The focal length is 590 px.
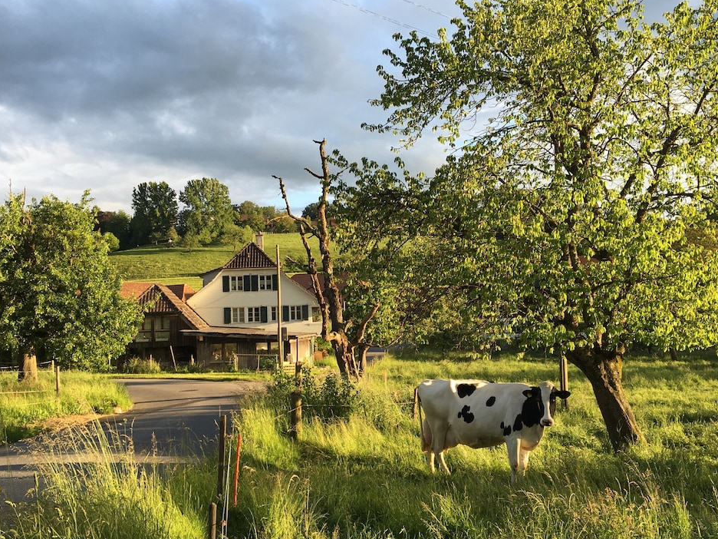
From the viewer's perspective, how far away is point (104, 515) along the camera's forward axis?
16.1 ft

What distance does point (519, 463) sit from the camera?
8.56 metres

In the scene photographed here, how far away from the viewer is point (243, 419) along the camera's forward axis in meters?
11.2

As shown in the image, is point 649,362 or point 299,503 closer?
point 299,503

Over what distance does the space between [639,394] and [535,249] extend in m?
13.3

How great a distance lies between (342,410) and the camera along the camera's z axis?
12956 millimetres

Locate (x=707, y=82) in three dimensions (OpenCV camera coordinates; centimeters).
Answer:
(586, -314, 1026)

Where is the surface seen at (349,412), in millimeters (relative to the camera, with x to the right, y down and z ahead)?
(-213, 3082, 12712)

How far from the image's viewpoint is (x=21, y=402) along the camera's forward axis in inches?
614

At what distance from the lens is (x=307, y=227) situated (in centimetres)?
1720

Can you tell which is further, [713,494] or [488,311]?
[488,311]

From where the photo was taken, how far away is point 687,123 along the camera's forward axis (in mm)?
9812

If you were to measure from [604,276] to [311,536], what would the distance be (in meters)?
6.36

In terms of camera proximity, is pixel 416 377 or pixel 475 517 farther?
pixel 416 377

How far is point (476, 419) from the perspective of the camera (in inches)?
362

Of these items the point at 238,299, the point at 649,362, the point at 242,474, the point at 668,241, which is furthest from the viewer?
the point at 238,299

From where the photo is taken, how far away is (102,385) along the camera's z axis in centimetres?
2080

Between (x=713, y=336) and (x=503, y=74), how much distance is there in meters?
5.53

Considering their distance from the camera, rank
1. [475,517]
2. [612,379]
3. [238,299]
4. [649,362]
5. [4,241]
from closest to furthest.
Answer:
1. [475,517]
2. [612,379]
3. [4,241]
4. [649,362]
5. [238,299]

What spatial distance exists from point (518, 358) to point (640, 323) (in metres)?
2.06

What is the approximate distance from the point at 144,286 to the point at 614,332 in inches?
1944

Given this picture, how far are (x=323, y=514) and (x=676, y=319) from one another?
256 inches

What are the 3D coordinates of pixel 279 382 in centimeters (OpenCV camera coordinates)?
(-195, 277, 1439)
